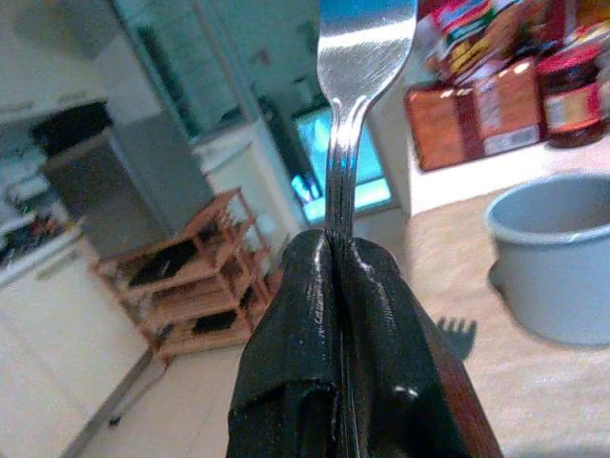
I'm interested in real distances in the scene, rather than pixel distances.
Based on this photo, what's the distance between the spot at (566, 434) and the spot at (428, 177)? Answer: 438 mm
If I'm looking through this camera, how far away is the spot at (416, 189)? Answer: 576 mm
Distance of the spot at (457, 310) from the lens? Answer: 308 mm
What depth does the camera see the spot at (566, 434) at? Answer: 201 mm
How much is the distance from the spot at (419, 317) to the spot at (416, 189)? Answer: 534 mm
